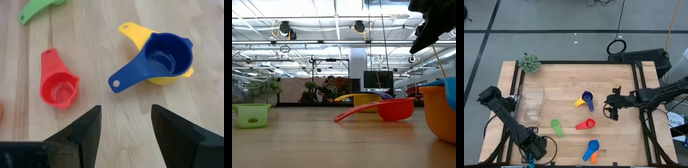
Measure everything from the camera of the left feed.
- the depth at the red cup located at (58, 88)?
1) 10.1 inches
2) 4.5 inches
3) 3.0 inches
4) 6.8 inches
- 1) 10.1 inches
- Is point (108, 67) out past 20 inches from the camera?
1) Yes
2) No
- 2) No
- Point (36, 118) — depth?
1) 6.6 inches
2) 9.7 inches
3) 4.5 inches
- 2) 9.7 inches
- How far into the scene is point (22, 90), counting from the camera?
1) 10.5 inches
2) 18.7 inches
- 1) 10.5 inches
